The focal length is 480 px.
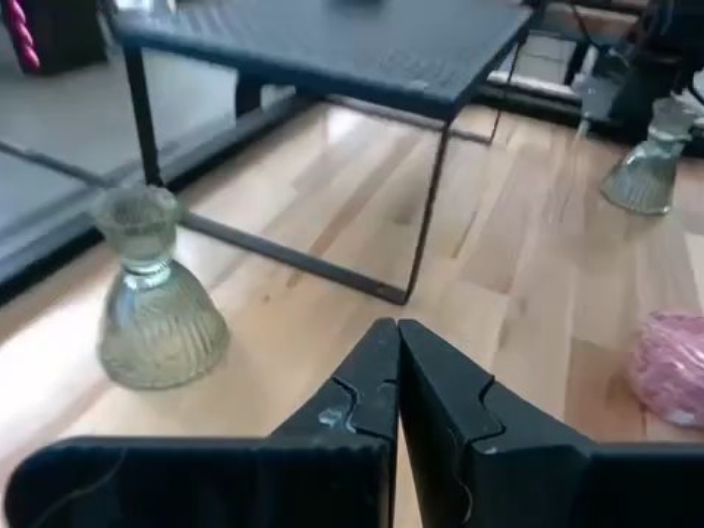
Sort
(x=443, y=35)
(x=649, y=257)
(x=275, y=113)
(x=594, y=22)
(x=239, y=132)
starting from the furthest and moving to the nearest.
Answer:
(x=594, y=22) → (x=275, y=113) → (x=239, y=132) → (x=649, y=257) → (x=443, y=35)

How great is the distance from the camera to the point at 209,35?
10.91 inches

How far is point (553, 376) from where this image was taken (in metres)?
0.275

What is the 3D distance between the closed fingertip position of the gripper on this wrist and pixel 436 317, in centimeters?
20.1

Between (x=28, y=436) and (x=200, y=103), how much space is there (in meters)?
2.495

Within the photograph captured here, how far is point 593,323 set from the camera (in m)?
0.315

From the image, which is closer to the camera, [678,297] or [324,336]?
[324,336]

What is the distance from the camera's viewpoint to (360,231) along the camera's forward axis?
37.5cm

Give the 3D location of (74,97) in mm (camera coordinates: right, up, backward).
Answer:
(-1599, 957, -2736)

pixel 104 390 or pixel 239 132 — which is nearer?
pixel 104 390

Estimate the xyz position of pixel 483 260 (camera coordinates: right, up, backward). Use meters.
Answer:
(0.099, 0.003, -0.360)

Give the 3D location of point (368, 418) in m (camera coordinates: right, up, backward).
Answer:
(0.002, -0.021, -0.063)

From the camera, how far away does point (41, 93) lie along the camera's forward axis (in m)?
2.744

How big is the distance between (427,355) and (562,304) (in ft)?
0.907

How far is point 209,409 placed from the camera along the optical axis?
0.778 ft

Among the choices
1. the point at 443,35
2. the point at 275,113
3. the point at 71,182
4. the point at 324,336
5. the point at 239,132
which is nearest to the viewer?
the point at 324,336

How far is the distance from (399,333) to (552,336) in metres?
0.239

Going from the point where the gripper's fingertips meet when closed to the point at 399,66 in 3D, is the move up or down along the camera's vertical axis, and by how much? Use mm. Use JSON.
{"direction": "up", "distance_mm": 131}

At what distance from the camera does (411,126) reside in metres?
0.552

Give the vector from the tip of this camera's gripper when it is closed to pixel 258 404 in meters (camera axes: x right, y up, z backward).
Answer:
(-0.059, -0.051, -0.134)

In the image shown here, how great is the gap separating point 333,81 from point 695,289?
313 mm

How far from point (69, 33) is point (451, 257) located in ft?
11.492

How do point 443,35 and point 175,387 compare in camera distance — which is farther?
point 443,35

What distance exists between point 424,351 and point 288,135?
44.9cm

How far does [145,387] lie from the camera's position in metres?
0.244

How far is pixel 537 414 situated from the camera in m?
0.064

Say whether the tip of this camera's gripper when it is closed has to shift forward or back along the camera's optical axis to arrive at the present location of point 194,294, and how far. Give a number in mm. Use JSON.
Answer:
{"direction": "forward", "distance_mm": 134}
